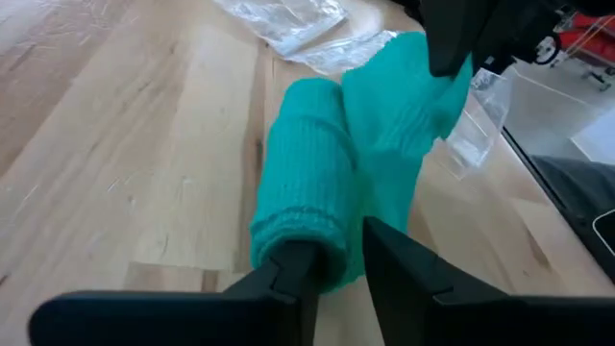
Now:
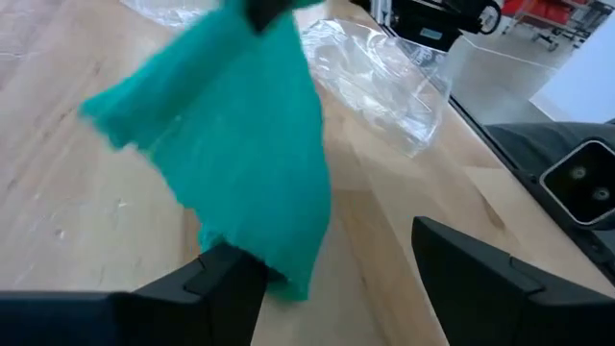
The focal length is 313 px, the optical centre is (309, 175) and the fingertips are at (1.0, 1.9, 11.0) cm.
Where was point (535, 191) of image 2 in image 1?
[585, 236]
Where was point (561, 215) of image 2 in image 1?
[612, 265]
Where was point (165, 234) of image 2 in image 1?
[224, 216]
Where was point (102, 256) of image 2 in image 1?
[167, 226]
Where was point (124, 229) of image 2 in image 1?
[188, 204]
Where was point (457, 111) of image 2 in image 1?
[507, 140]
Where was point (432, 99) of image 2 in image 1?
[484, 124]
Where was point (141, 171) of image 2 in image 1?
[207, 153]
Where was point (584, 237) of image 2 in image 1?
out of view
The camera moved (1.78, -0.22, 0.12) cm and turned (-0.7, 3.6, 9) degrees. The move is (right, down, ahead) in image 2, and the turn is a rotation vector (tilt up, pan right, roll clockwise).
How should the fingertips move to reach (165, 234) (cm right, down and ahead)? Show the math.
Match in image 1: (224, 216)
Lens distortion: small
With the camera's turn undone = (224, 216) rotated by (0.7, -3.6, -9) degrees = (210, 227)
Shift in x = 210 - 165 = 45 px
Pixels from centre = 210 - 309 = -99 px
Depth = (focal length * move right - pixels from centre * move ahead) / shift = (313 * 1.78 - (-99) * 0.12) / 45 = (557.14 - (-11.88)) / 45 = 569.02 / 45 = 12.6 cm
Right of the camera = (x - centre x) * depth / focal length = (165 - 309) * 12.6 / 313 = -5.8 cm
Down from the camera = (y - centre y) * depth / focal length = (234 - 175) * 12.6 / 313 = 2.4 cm
From the fingertips = (right, down, depth) - fingertips = (-5.8, 2.4, 12.6) - (1.0, 1.9, 11.0) = (-6.8, 0.5, 1.6) cm
Would closing now pinch that exact spot? no
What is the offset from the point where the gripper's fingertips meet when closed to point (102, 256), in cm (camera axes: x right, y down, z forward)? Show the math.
Match in image 1: (167, 226)
Lens distortion: small
With the camera's turn undone = (167, 226) rotated by (0.7, -3.6, -9) degrees = (153, 247)
Shift in x = 153 - 102 = 51 px
Pixels from centre = 153 - 309 = -156 px
Depth = (focal length * move right - pixels from centre * move ahead) / shift = (313 * 1.78 - (-156) * 0.12) / 51 = (557.14 - (-18.72)) / 51 = 575.86 / 51 = 11.3 cm
Right of the camera = (x - centre x) * depth / focal length = (102 - 309) * 11.3 / 313 = -7.5 cm
Down from the camera = (y - centre y) * depth / focal length = (256 - 175) * 11.3 / 313 = 2.9 cm
From the fingertips = (right, down, depth) - fingertips = (-7.5, 2.9, 11.3) - (1.0, 1.9, 11.0) = (-8.5, 1.0, 0.3) cm
Would closing now pinch that exact spot? no
